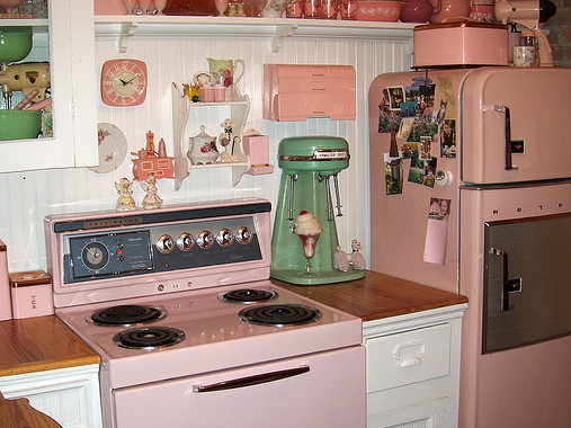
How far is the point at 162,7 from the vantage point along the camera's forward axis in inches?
94.6

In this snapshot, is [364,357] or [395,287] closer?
[364,357]

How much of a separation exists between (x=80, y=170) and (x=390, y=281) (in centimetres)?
110

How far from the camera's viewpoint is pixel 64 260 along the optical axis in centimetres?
235

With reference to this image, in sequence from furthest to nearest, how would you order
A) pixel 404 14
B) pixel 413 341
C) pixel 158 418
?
pixel 404 14 → pixel 413 341 → pixel 158 418

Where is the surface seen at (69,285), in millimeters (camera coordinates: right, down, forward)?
(-650, 215, 2347)

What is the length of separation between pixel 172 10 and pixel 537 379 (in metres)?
1.67

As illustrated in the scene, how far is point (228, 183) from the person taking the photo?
2737 mm

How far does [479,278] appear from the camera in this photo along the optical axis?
240 cm

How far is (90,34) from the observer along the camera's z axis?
2.12m

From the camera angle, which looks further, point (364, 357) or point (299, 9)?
point (299, 9)

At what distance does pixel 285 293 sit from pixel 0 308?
865 mm

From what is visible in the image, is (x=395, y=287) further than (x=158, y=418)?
Yes

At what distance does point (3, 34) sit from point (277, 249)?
112 cm

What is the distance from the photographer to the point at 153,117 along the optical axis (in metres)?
2.58

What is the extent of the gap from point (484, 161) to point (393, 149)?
437 millimetres

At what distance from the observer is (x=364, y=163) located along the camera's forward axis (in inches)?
116

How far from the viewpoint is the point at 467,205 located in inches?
94.1

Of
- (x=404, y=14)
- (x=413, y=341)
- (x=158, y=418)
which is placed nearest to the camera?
(x=158, y=418)

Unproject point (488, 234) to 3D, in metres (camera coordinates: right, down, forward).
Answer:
(0.62, 0.06, 2.38)

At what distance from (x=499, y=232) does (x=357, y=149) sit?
723mm

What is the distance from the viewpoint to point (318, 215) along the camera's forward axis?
2696mm

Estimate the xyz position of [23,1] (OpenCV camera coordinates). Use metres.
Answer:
(-0.69, -0.56, 2.07)
